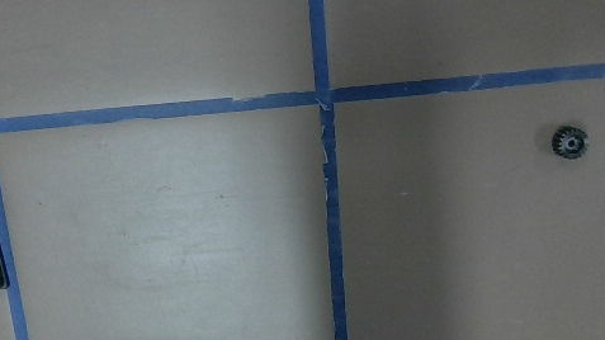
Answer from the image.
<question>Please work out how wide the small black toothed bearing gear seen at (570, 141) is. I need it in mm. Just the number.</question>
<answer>24</answer>
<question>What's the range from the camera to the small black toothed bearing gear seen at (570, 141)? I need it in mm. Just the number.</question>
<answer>407</answer>
